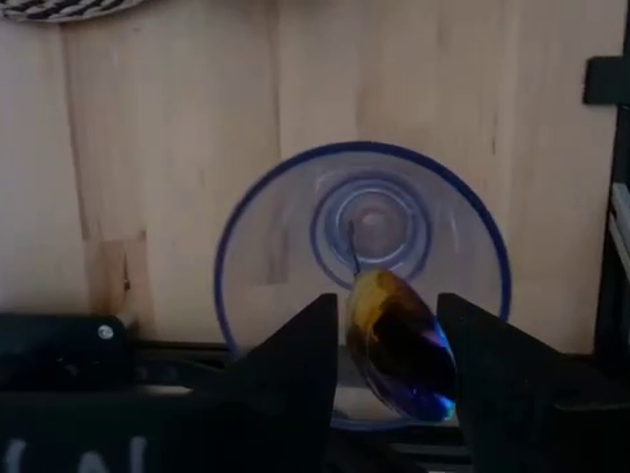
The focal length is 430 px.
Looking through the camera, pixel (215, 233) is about 0.280 meters away.
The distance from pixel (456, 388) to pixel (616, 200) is 0.215 meters.
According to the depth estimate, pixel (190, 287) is 0.289 meters from the camera.
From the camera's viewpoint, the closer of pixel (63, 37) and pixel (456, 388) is pixel (456, 388).
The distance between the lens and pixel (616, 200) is 0.234 meters.
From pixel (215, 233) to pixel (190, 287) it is 0.041 meters.
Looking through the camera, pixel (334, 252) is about 0.270 meters away.
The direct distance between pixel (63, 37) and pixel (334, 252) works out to 0.212 meters.
